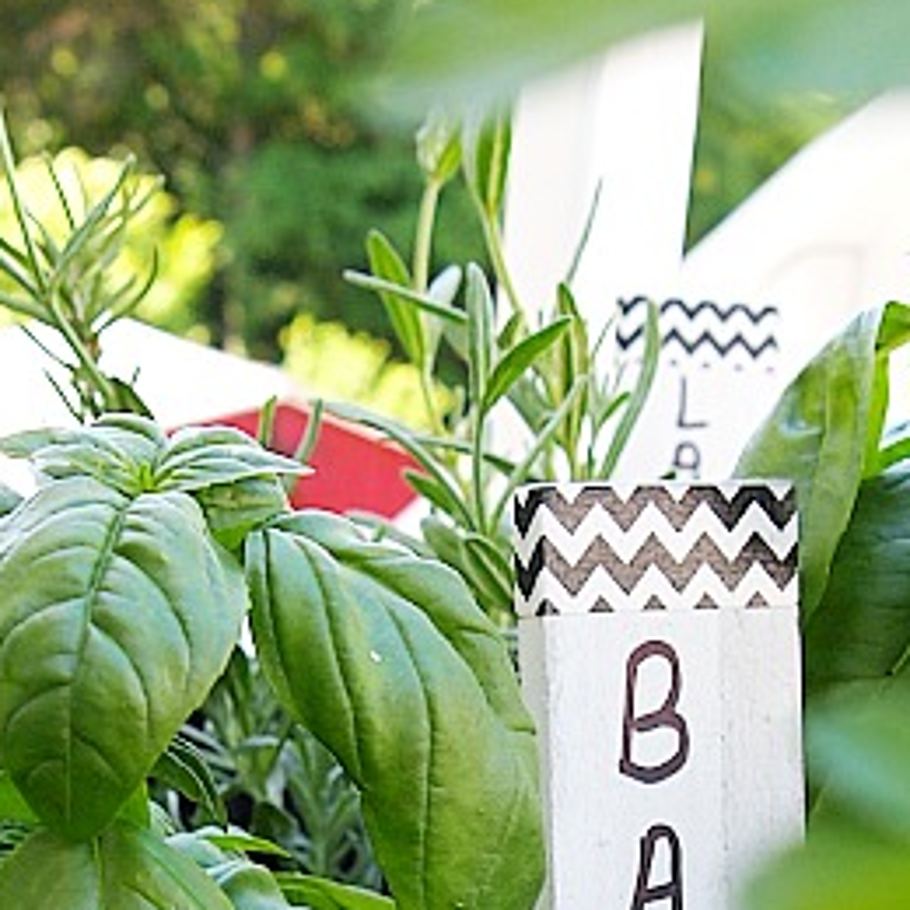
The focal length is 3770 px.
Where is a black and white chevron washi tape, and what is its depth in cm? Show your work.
Pixel: (652, 547)
Opposite edges: (512, 551), (792, 540)
Span in the image = √((792 − 512)² + (551 − 540)²) = 280 px
Actual span ≈ 3.8 cm
Distance from the camera = focal length × actual span ÷ span in the image = 3770 × 3.8 ÷ 280 = 51.2 cm
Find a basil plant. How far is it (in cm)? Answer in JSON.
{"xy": [82, 880], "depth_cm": 46.5}
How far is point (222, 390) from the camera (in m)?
0.755
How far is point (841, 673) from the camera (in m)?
0.567
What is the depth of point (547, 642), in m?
0.507
